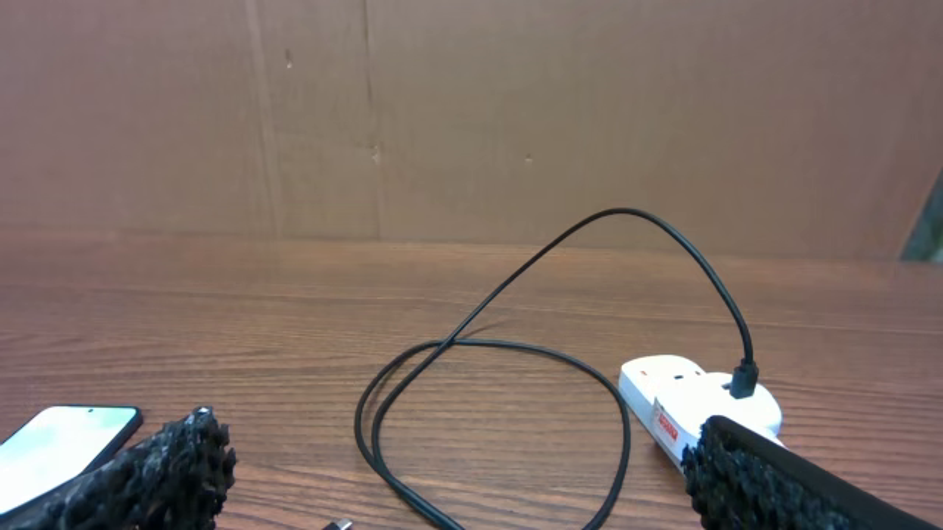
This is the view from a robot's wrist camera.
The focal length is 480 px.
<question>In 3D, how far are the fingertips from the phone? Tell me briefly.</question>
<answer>363 millimeters from the fingertips.</answer>
